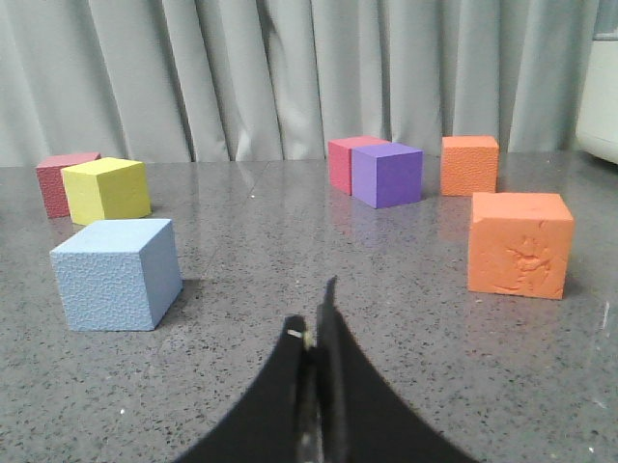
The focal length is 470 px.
(1) Along the approach axis only, how far from the fingertips to the yellow cube near (108, 187)? A rough figure will do. Say it as you would aloud.
Solution: Thirty-eight centimetres.
(2) am i left of the yellow cube near (108, 187)
Reply YES or NO.
Solution: NO.
